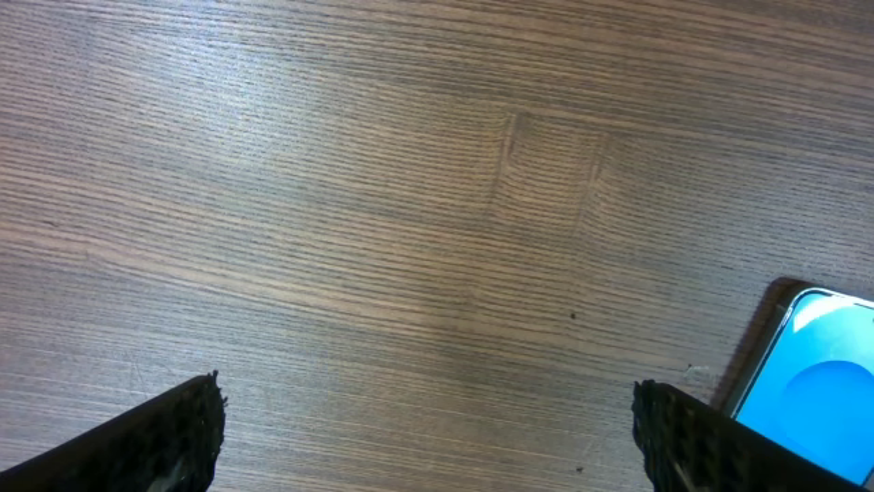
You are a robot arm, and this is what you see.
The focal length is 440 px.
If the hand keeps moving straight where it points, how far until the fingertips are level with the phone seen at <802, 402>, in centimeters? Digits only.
7.2

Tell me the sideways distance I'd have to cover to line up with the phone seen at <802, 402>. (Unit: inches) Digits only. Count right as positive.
6.3

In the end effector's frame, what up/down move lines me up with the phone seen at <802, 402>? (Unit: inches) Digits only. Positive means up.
-2.9

